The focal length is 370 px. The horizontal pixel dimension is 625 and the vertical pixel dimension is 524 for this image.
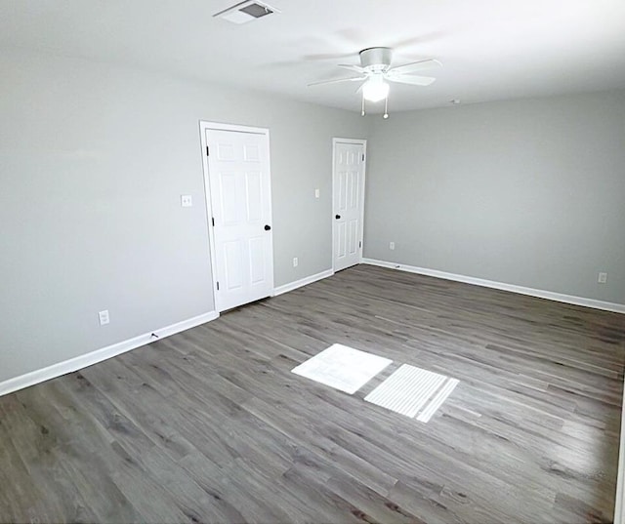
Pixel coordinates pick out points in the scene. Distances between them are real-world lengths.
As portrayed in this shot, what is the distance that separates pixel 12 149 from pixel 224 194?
1.89m

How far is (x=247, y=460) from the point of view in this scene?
2.20 m

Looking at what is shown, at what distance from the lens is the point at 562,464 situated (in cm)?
215

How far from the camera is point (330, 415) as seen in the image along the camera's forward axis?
2.60m

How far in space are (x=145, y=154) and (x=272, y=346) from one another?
2.18 meters

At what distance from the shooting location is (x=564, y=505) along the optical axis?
6.21 feet

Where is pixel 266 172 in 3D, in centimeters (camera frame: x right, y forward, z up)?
(-58, 456, 112)

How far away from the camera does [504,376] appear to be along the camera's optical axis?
10.1 feet

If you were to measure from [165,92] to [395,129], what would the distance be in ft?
12.0

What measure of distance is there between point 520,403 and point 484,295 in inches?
98.8

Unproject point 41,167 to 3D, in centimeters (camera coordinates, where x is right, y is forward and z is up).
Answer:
(-208, 281, 73)

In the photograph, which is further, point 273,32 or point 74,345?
point 74,345

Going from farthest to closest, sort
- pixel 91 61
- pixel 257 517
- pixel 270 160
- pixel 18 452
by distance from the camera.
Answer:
pixel 270 160
pixel 91 61
pixel 18 452
pixel 257 517

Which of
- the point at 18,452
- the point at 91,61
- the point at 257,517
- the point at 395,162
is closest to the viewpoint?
the point at 257,517

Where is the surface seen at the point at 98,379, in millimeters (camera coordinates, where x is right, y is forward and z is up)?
(-1793, 3061, -980)

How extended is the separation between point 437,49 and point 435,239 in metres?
3.49

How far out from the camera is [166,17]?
6.79 ft

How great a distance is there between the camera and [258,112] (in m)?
4.32

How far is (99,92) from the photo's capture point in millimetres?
3033

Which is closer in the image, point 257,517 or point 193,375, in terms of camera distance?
point 257,517

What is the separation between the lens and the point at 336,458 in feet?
7.29

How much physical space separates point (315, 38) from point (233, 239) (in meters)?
2.48

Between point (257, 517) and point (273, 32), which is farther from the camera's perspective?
point (273, 32)
